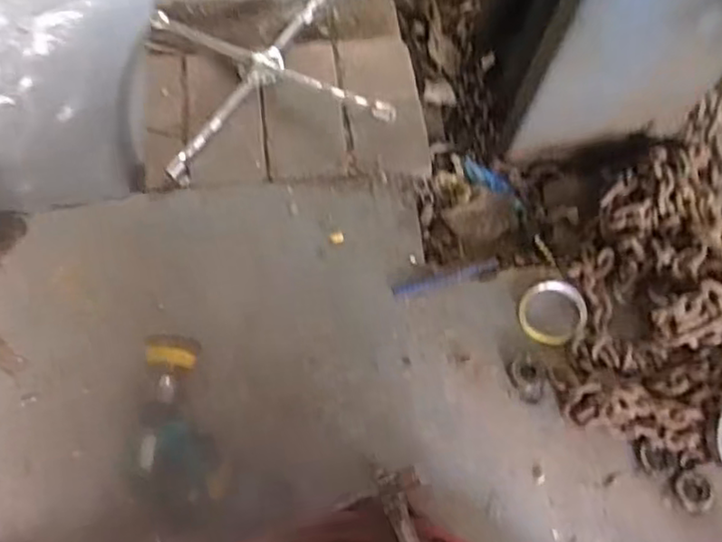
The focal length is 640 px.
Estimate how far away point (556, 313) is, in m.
0.822
